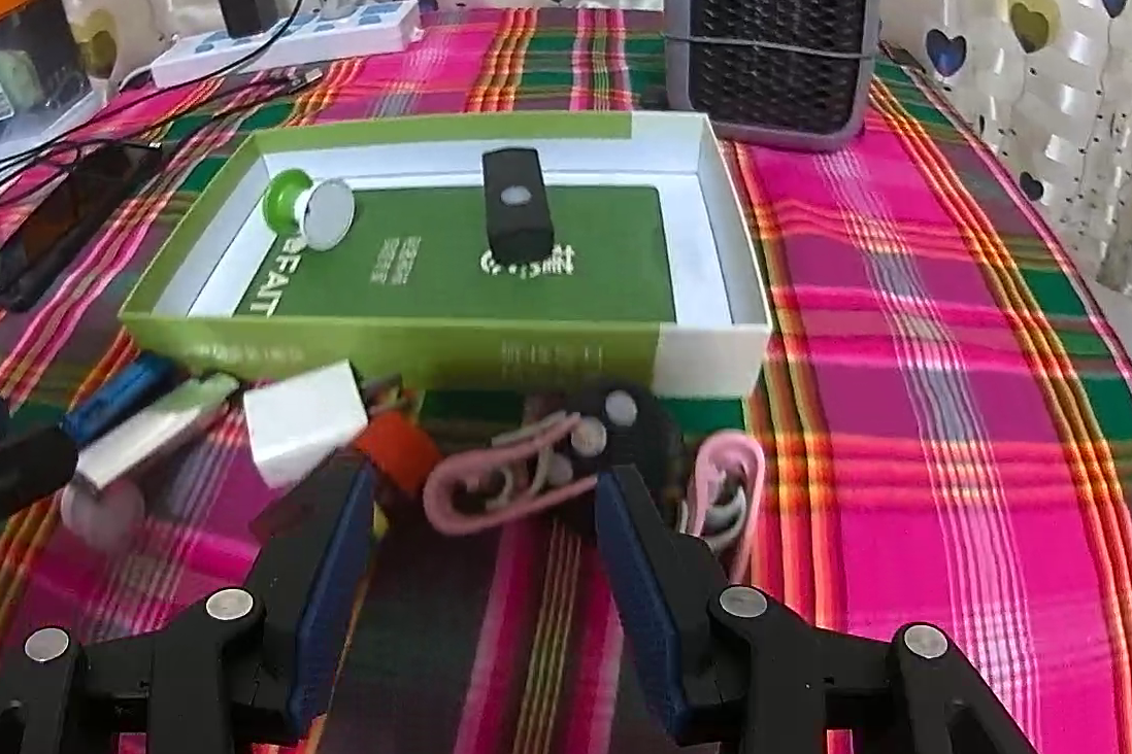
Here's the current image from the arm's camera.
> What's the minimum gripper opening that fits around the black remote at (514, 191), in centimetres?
2.7 centimetres
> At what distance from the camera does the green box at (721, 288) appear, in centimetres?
24.3 centimetres
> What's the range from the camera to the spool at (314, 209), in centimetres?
27.8 centimetres
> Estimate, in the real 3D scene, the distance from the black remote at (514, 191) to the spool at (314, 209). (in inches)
3.6 inches
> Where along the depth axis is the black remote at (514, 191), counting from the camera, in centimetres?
27.0 centimetres
